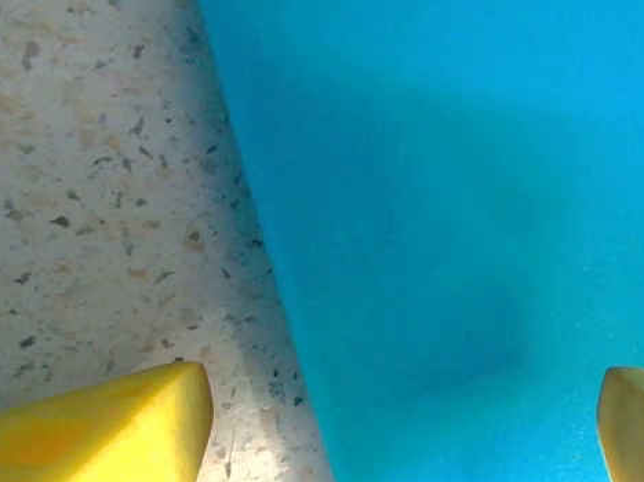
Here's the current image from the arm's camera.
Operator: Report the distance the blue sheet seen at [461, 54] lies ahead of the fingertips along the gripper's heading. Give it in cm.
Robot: Roughly 3.2 centimetres.
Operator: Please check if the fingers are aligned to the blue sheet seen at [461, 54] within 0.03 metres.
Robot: No.
